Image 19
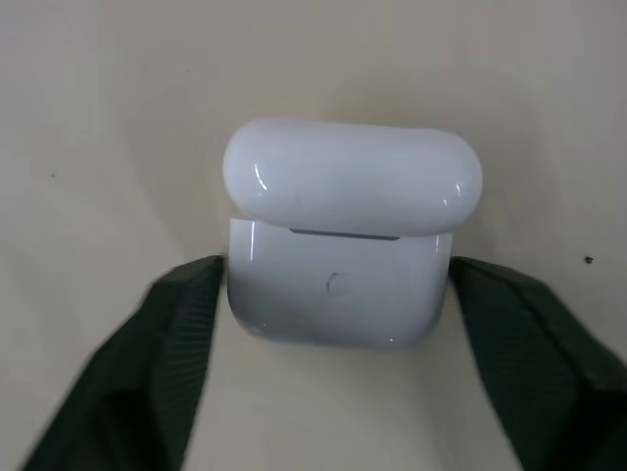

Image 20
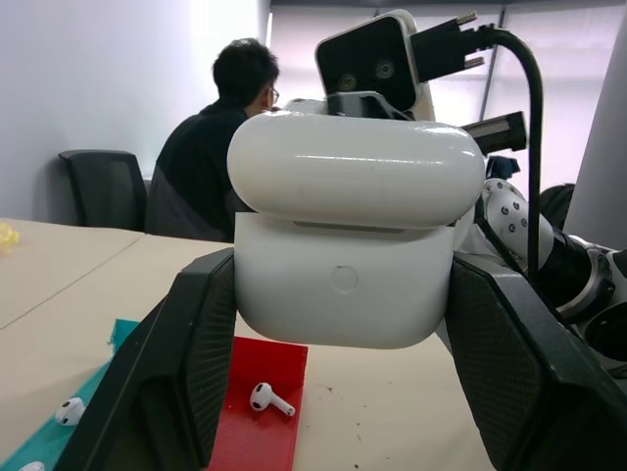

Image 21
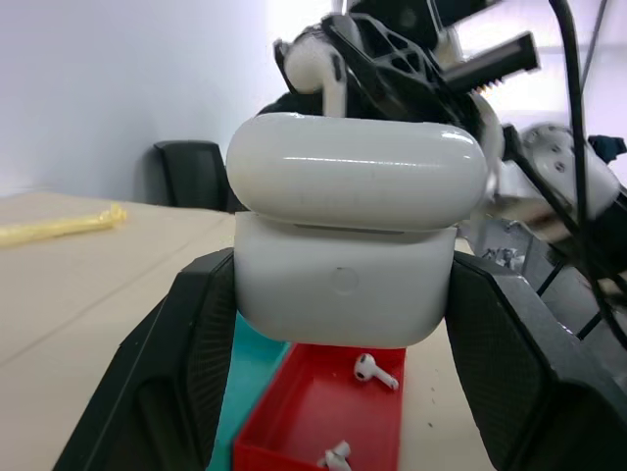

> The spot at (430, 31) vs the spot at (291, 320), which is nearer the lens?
spot at (291, 320)
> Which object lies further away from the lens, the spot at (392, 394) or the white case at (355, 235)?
spot at (392, 394)
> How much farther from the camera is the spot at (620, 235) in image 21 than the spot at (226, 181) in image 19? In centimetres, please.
15.3
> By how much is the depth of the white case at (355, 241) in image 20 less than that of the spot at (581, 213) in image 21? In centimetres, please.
13.4
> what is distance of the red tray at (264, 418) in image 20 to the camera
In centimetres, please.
29.8
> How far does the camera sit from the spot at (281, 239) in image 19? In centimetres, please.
8.6
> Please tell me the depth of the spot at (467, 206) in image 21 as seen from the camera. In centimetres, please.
7.7
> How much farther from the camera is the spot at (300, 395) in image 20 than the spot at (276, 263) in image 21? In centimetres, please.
23.6
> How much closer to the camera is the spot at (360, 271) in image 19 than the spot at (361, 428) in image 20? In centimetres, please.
23.2
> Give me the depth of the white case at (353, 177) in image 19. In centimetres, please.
7.3
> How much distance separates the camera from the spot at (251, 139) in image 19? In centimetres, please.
7.5
